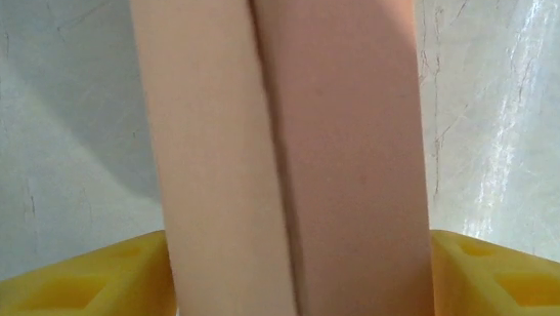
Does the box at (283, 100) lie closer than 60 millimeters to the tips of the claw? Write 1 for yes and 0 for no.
1

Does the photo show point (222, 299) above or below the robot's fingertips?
below

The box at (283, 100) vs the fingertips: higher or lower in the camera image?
higher

